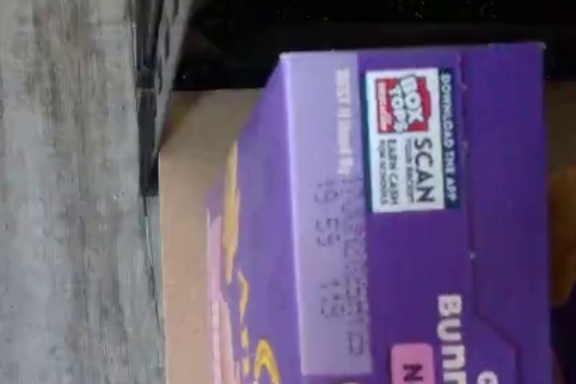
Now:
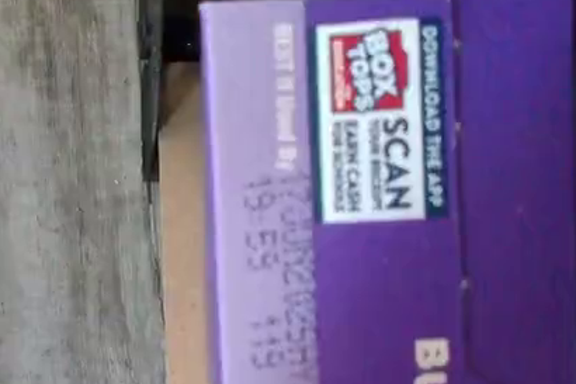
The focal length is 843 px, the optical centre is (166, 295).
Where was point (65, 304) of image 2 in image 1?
[68, 307]
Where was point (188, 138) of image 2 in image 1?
[184, 156]
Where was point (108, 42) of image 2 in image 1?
[107, 73]
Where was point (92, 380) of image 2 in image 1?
[92, 376]
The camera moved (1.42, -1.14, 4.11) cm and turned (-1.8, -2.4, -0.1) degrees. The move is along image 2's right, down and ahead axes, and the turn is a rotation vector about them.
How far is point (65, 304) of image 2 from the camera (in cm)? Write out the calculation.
Same point in image 1: (68, 307)
Lens distortion: small
Corrected for the turn = (68, 307) rotated by (1.8, 2.4, 0.1) degrees = (104, 280)
Shift in x = 104 − 65 = 39 px
Pixels from centre = 104 − 166 = -62 px
Depth = (focal length × move right − pixels from centre × move ahead) ÷ shift = (843 × 1.42 − (-62) × 4.11) ÷ 39 = (1197.06 − (-254.82)) ÷ 39 = 1451.88 ÷ 39 = 37.2 cm
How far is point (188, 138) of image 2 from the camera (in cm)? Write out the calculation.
Same point in image 1: (184, 156)
Lens distortion: small
Corrected for the turn = (184, 156) rotated by (1.8, 2.4, 0.1) degrees = (220, 128)
Shift in x = 220 − 188 = 32 px
Pixels from centre = 220 − 166 = 54 px
Depth = (focal length × move right − pixels from centre × move ahead) ÷ shift = (843 × 1.42 − 54 × 4.11) ÷ 32 = (1197.06 − 221.94) ÷ 32 = 975.12 ÷ 32 = 30.5 cm
